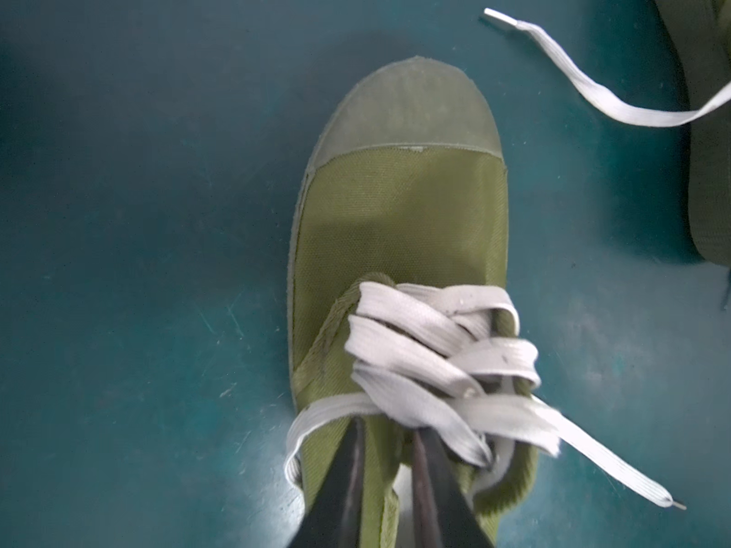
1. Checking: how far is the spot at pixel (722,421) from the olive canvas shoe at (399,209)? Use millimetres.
296 millimetres
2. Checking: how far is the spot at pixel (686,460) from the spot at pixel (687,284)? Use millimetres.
119 millimetres
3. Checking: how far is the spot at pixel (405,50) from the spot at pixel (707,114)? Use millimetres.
174 millimetres
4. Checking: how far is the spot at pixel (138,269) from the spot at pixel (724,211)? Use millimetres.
307 millimetres
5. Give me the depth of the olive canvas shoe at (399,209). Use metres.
0.122 metres
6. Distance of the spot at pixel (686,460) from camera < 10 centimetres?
no
